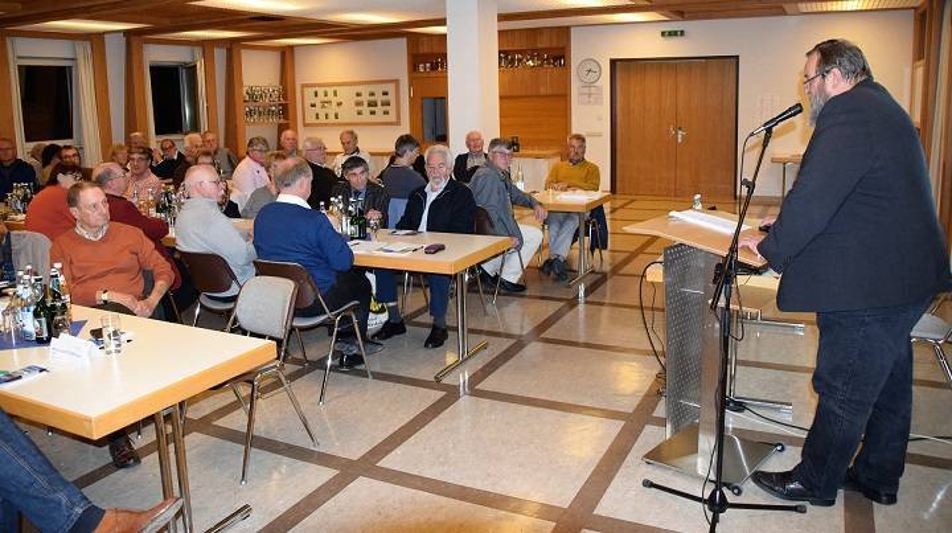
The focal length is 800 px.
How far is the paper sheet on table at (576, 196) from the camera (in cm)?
690.6
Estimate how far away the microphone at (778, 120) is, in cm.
255.1
